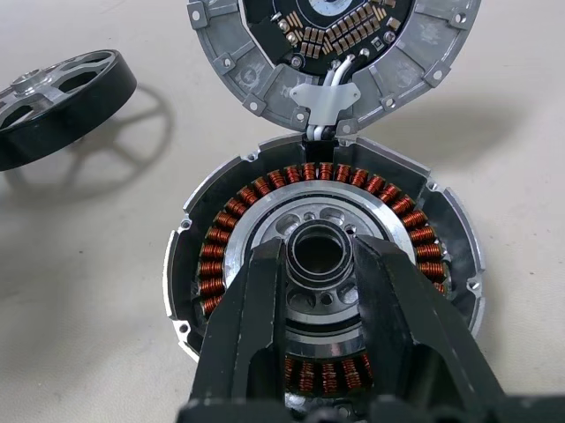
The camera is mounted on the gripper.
- Depth of the spot at pixel column 403, row 285 from the viewer in cm?
= 7.2
- What's the distance to the spot at pixel column 403, row 14 from the camera position in cm?
= 11.2
- Need depth of the spot at pixel column 62, row 319 from the camera. (in cm)
= 13.5
- Can you estimate how far the spot at pixel column 94, row 224 is from the spot at pixel column 241, row 246 in cm?
= 8.3
- The spot at pixel column 94, row 224 — depth in cm?
= 15.7
